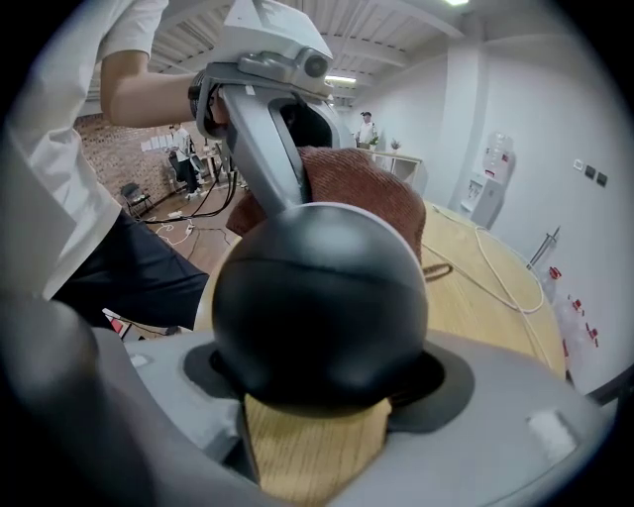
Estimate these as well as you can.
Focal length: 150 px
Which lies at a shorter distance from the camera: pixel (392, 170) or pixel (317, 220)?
pixel (317, 220)
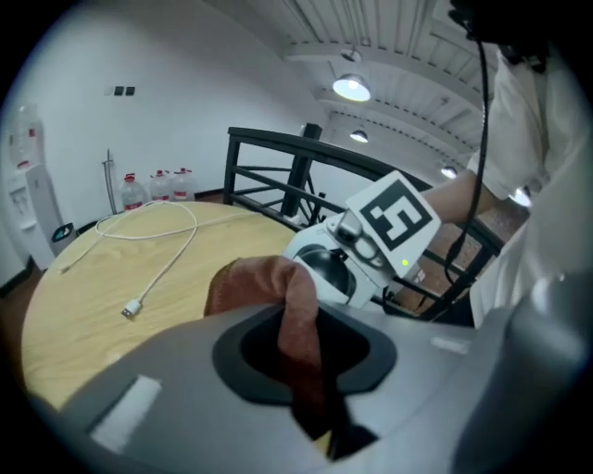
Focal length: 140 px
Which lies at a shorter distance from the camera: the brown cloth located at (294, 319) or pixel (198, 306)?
the brown cloth located at (294, 319)
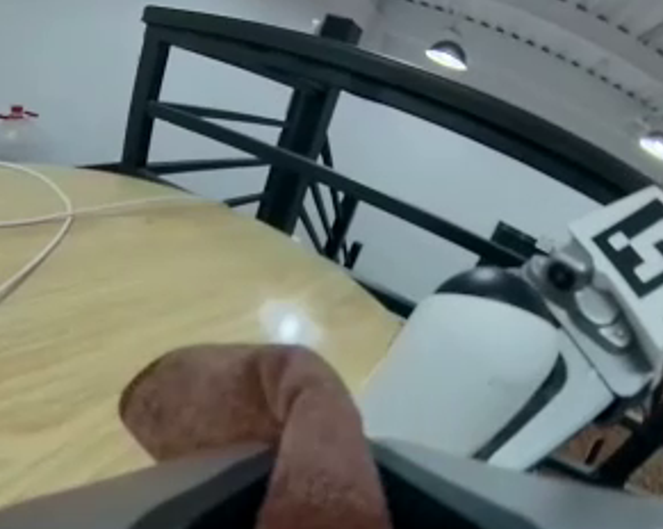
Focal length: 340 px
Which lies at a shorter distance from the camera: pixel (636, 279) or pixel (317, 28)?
pixel (636, 279)
